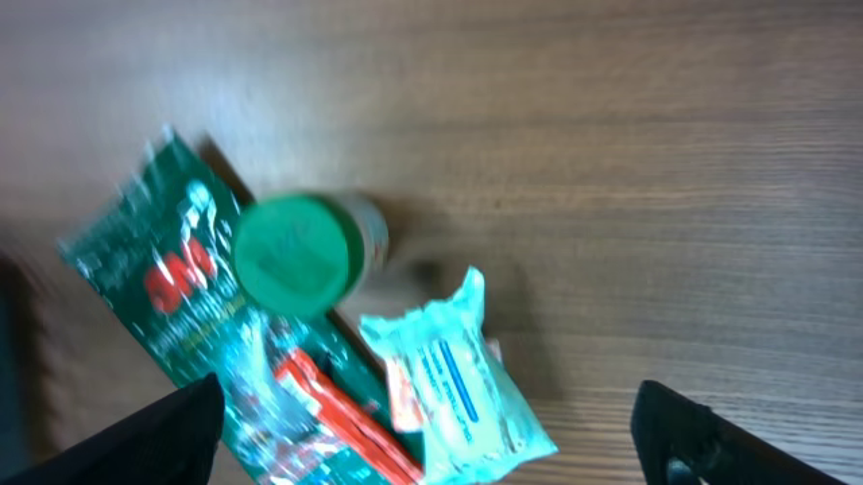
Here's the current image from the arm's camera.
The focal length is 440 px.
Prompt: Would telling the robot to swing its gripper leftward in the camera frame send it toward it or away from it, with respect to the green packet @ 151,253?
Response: toward it

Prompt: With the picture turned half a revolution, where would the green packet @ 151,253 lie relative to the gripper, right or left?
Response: right

